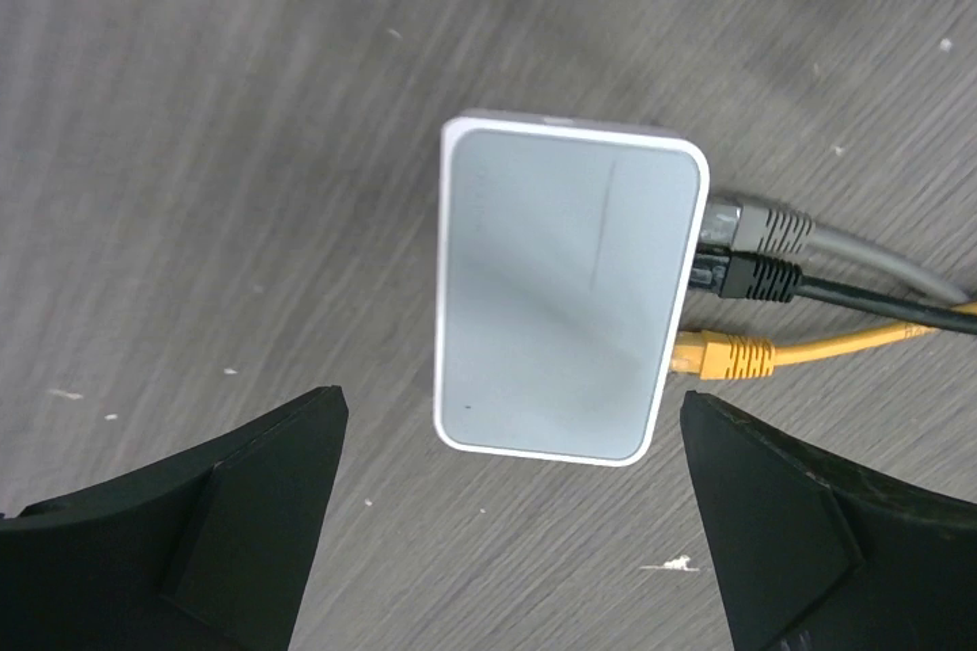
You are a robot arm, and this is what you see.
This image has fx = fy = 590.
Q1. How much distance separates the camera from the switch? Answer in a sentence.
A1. The distance from the camera to the switch comes out to 16.5 centimeters.

